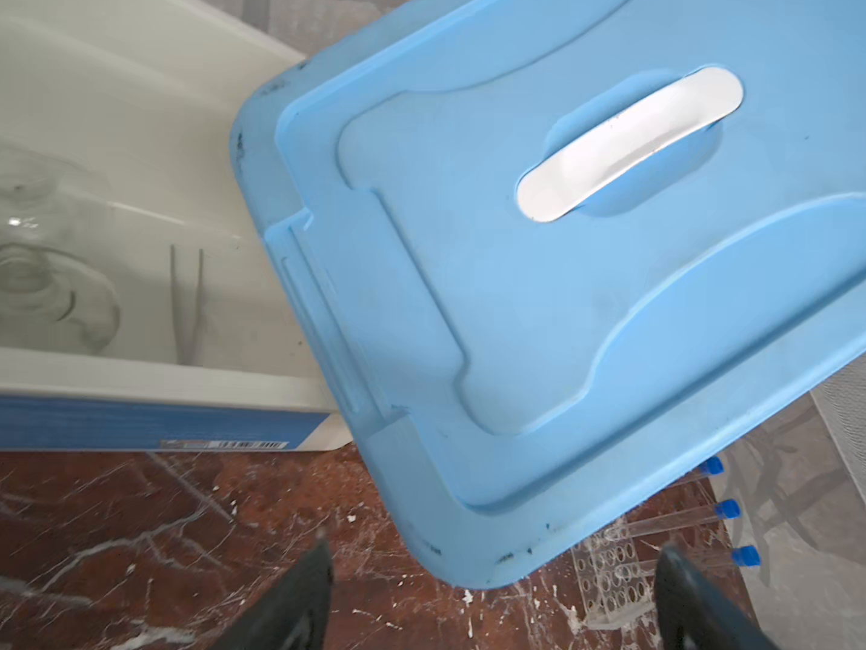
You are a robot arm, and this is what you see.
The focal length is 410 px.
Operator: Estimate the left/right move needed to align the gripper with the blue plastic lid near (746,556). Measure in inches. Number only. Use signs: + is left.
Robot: -9.5
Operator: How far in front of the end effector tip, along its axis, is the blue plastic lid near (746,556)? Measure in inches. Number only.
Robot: 7.5
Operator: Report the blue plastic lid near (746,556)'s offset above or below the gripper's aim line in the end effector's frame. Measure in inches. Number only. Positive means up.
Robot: -9.9
